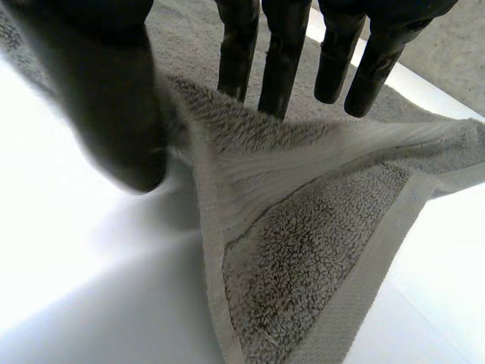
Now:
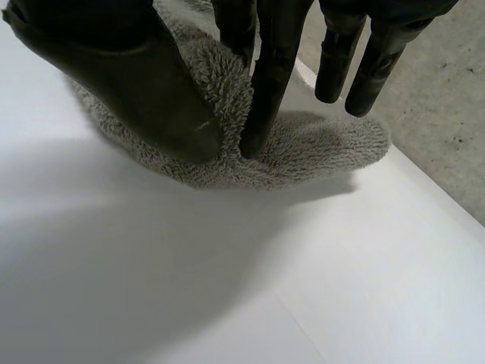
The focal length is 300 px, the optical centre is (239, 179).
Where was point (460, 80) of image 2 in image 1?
out of view
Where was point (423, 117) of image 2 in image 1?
[456, 46]
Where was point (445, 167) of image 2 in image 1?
[483, 94]
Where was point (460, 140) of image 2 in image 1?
out of view
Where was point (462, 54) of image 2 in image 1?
out of view
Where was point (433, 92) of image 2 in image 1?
[464, 18]
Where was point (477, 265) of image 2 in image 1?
out of view
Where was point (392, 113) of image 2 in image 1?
[423, 48]
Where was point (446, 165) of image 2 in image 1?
out of view
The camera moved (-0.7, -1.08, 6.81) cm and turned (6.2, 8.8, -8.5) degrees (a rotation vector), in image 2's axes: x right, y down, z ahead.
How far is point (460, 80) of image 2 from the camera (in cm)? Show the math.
Same point in image 1: out of view, so can't triangulate
Depth by eye: about 50.9 cm
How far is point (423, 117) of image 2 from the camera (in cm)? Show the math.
Same point in image 1: (456, 46)
Lens distortion: small
Without the rotation = (456, 46) rotated by (-6.2, -8.8, 8.5) degrees = (399, 119)
Disparity in x = 399 - 423 = -24 px
Pixels from centre = 399 - 239 = 160 px
Depth = (focal length * move right - pixels from centre * move ahead) / disparity = (300 * (-0.7) - 160 * 6.81) / (-24) = (-210 - 1089.6) / (-24) = -1299.6 / (-24) = 54.1 cm
